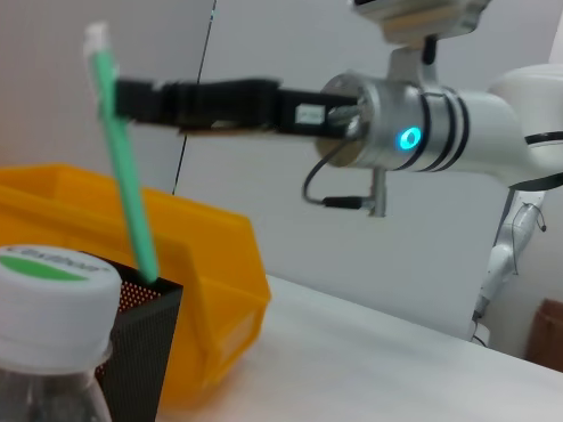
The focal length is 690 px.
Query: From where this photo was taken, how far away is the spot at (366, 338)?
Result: Approximately 72.6 centimetres.
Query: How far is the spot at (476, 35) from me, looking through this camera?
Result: Approximately 78.7 centimetres.
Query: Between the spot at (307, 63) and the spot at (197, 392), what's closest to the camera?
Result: The spot at (197, 392).
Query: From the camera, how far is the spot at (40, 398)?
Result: Approximately 14.7 centimetres.
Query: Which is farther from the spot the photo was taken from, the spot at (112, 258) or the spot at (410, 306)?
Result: The spot at (410, 306).
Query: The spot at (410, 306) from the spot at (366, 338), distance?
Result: Approximately 13.8 centimetres.
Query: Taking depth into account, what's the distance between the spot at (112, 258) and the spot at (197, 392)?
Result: Approximately 12.5 centimetres.
